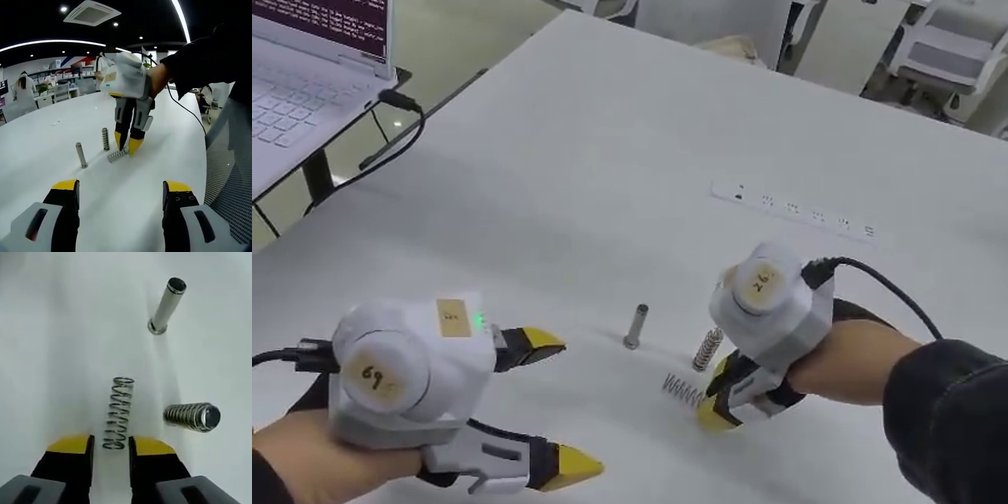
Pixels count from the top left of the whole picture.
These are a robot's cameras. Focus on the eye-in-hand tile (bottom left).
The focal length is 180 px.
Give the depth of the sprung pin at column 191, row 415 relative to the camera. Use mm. 92 mm
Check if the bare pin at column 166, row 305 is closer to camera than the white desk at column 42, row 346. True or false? True
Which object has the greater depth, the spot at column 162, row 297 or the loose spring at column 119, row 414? The loose spring at column 119, row 414
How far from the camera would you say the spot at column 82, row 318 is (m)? 0.146 m
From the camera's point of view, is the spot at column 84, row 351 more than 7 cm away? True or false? True
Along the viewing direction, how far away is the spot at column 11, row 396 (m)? 0.128 m
